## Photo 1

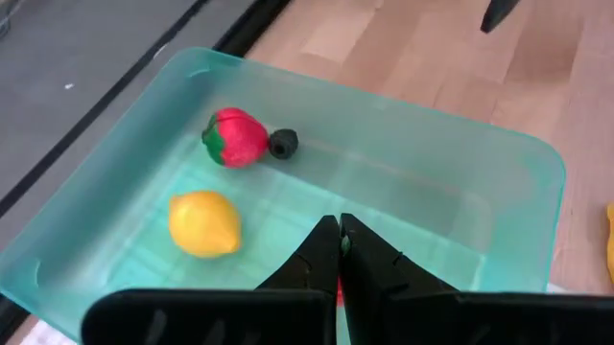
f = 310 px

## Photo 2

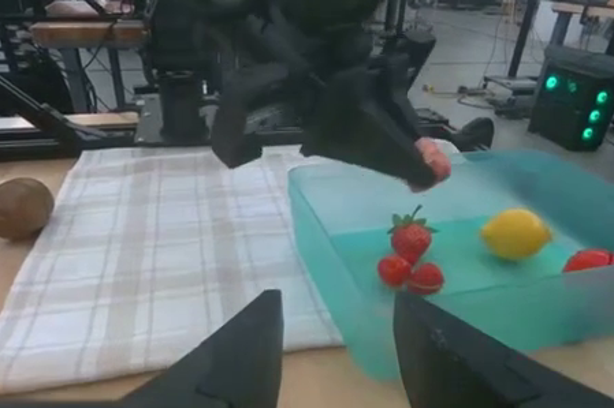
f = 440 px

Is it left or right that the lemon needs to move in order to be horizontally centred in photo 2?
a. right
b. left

b

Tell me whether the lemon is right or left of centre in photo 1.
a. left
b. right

a

